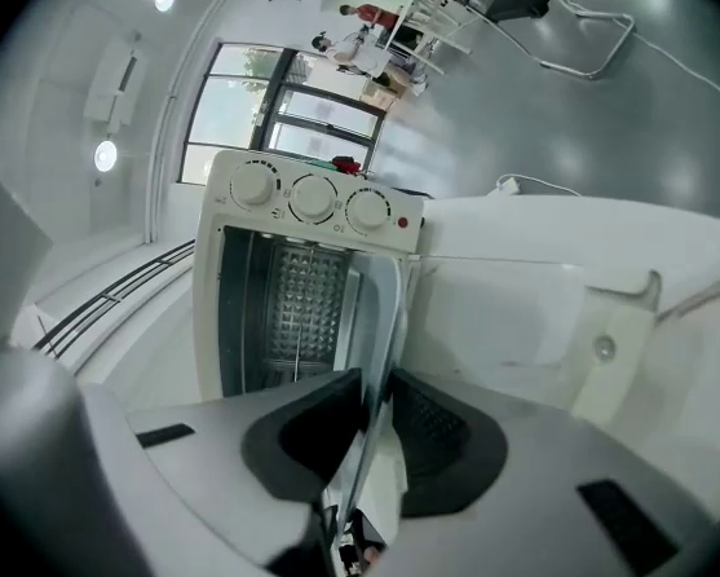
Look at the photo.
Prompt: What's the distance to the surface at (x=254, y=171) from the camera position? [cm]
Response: I'd say 16.6 cm.

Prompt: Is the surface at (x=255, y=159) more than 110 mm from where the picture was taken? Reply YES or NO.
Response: YES.

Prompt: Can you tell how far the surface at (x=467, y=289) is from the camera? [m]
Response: About 0.168 m.

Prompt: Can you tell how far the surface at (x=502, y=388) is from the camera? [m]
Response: Its depth is about 0.125 m.

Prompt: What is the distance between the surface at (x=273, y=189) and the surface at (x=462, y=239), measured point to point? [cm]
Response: 20.2 cm or so.

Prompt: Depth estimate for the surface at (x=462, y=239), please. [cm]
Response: 18.2 cm, roughly.

